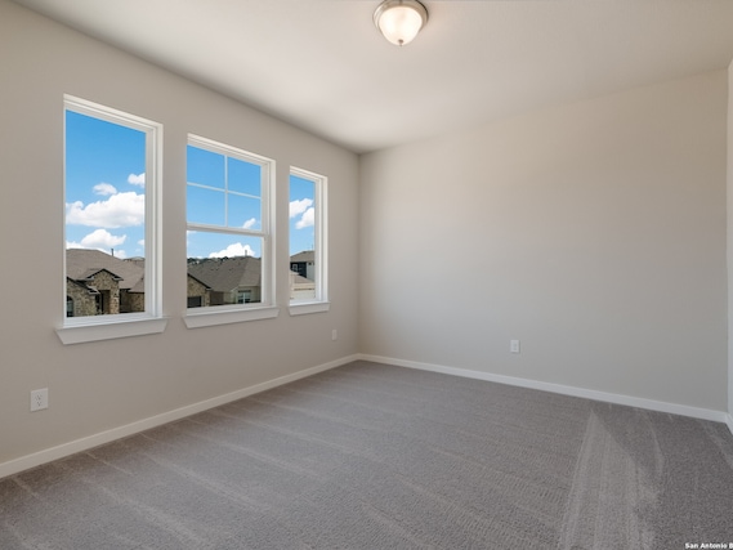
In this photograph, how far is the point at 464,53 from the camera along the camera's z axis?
244 cm

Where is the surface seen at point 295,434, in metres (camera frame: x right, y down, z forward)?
(-0.48, 1.09, 2.49)

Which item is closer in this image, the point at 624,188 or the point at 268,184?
the point at 624,188

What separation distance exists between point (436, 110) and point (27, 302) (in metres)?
3.30

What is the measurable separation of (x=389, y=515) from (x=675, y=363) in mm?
2590

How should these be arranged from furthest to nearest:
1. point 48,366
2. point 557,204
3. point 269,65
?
point 557,204
point 269,65
point 48,366

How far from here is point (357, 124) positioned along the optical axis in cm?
369

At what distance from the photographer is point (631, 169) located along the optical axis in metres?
2.89

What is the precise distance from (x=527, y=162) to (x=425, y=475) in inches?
113

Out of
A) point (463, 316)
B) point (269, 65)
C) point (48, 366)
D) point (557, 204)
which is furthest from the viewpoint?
point (463, 316)

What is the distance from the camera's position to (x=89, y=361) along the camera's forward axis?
2373 millimetres

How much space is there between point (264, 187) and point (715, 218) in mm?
3759

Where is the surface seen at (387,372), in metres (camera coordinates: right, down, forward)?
(0.24, 1.08, 3.97)

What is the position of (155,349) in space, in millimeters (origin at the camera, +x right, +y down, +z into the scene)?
(-1524, 543, 2695)

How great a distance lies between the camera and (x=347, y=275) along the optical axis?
4.51 m

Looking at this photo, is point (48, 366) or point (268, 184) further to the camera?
point (268, 184)

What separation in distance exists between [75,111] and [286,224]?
1.73 meters

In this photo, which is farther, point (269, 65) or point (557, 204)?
point (557, 204)

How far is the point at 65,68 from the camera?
7.51ft

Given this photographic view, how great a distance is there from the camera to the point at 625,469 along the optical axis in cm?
196

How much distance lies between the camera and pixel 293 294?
3872mm

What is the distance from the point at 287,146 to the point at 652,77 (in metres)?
3.19

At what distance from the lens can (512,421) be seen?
264 centimetres
